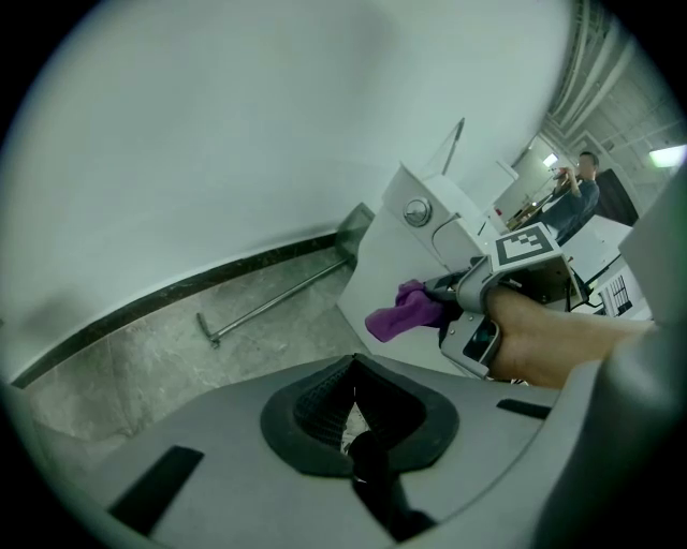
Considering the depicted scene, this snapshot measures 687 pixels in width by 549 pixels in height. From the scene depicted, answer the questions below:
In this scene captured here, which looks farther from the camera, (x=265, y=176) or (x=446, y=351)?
(x=265, y=176)

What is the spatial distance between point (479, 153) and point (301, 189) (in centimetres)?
142.3

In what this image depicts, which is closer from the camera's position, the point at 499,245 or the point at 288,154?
the point at 499,245

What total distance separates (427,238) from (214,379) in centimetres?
64.1

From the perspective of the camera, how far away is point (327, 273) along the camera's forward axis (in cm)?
69.9

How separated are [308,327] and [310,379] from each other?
19.87 inches

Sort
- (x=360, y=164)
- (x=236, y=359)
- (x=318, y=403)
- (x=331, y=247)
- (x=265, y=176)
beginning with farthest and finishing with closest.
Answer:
(x=331, y=247)
(x=360, y=164)
(x=236, y=359)
(x=265, y=176)
(x=318, y=403)

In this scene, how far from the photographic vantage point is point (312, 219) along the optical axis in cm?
57.0

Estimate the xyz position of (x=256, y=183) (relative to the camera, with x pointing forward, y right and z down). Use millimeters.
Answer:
(336, -226, -220)

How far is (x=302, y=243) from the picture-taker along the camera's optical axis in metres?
0.64

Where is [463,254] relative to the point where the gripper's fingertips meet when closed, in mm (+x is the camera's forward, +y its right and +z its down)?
(110, 168, -83)

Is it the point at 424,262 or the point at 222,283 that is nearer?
the point at 424,262

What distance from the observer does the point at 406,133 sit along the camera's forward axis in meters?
0.46

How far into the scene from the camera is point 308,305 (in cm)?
58.9

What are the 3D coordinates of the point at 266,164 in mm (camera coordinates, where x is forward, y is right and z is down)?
(313, -191, -255)

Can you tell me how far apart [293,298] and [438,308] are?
50.0cm

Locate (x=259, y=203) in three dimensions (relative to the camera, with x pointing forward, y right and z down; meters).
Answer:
(0.385, -0.240, -0.190)

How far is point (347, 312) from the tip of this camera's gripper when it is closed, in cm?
48.9

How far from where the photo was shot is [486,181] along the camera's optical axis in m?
0.58

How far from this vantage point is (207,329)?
0.40m

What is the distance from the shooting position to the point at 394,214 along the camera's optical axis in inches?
11.31

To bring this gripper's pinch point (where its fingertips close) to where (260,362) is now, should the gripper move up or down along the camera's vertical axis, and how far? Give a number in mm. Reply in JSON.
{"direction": "down", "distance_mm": 217}

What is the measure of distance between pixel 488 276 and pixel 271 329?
0.56 meters

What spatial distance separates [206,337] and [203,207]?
38.1 cm

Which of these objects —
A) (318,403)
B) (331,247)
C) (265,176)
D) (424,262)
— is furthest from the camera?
(331,247)

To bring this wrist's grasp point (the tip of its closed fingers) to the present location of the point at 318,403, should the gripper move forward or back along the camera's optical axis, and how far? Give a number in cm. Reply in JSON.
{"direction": "back", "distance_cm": 4.4}

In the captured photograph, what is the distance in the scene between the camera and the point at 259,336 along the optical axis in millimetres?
463
